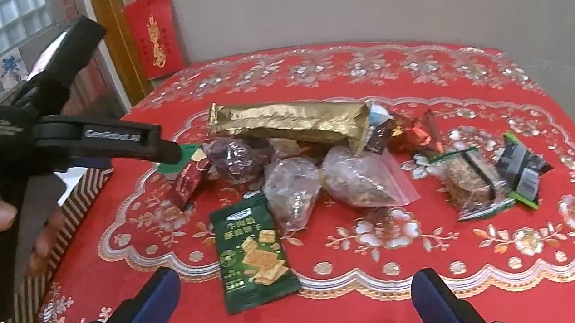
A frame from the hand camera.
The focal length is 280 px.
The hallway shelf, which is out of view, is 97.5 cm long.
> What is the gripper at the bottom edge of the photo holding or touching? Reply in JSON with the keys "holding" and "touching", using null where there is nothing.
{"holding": null, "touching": null}
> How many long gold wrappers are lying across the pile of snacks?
There is one long gold wrapper.
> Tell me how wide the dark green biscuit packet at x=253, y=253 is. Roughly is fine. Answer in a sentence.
The width of the dark green biscuit packet at x=253, y=253 is 0.05 m.
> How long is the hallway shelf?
97.5 cm
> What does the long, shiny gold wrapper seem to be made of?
It seems to be made of thin foil or metallic plastic film.
